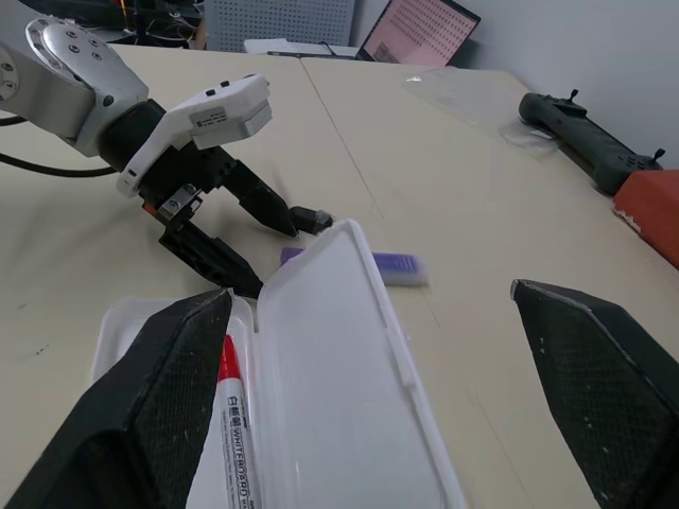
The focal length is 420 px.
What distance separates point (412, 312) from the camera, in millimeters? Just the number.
314
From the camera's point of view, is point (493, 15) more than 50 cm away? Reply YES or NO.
YES
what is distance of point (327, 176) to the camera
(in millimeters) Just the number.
428
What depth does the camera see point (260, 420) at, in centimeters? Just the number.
22.4
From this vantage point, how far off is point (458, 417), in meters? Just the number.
0.257
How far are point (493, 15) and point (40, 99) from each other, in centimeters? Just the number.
84.9
